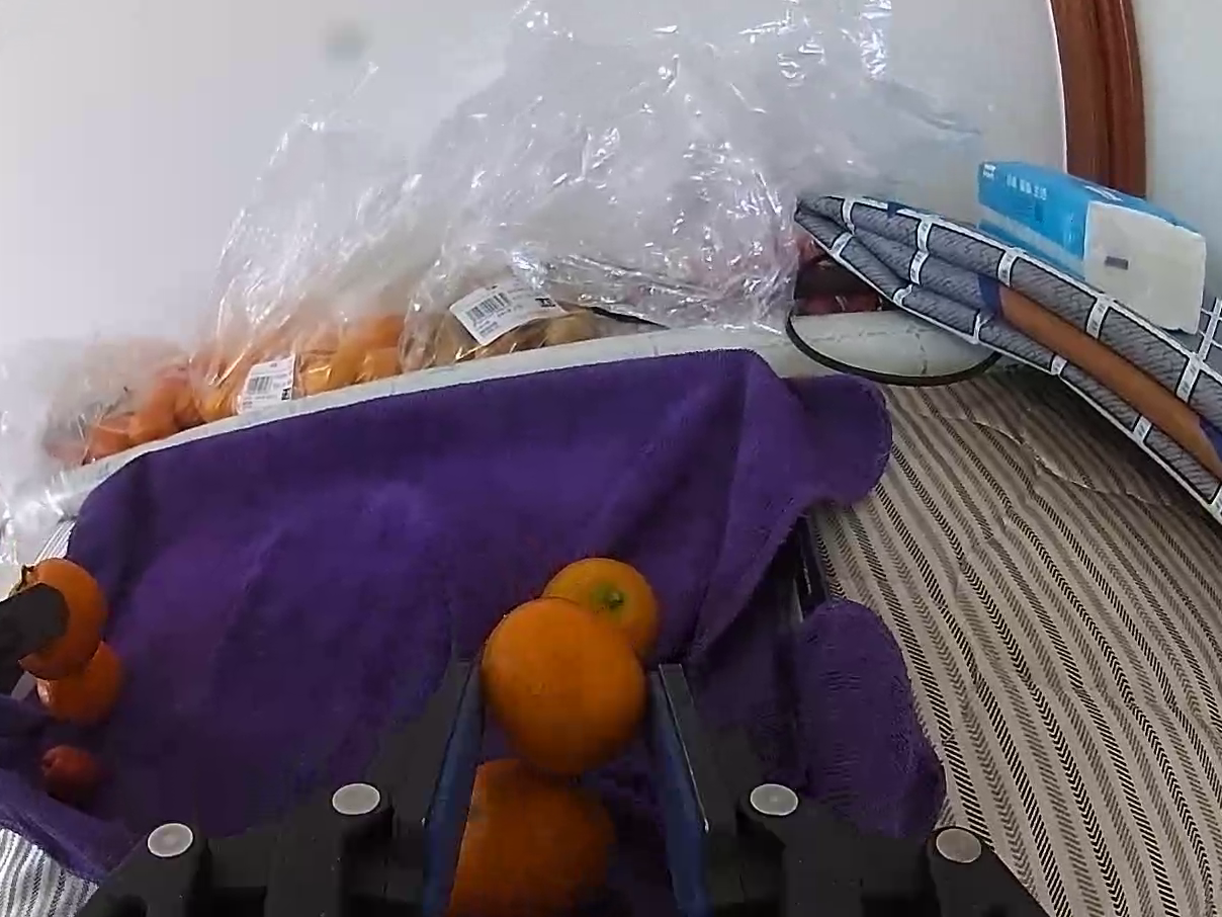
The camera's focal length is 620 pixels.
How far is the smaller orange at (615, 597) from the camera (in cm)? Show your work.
True size ≈ 2.8 cm
Endpoints: (565, 566), (658, 625)
Size in the image = √((658 - 565)² + (625 - 566)²) = 110 px
Distance = focal length × true size / size in the image = 620 × 2.8 / 110 = 15.8 cm
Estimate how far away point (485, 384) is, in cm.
25.4
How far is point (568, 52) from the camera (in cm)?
24.8
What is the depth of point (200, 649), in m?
0.214
